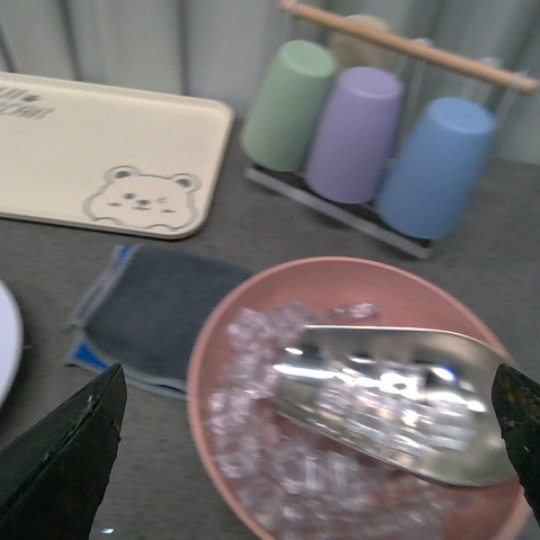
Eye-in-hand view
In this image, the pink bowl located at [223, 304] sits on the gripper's left.
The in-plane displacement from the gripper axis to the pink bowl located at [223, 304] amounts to 3.3 cm left and 8.8 cm down.
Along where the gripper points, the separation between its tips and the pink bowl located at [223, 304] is 16.1 cm.
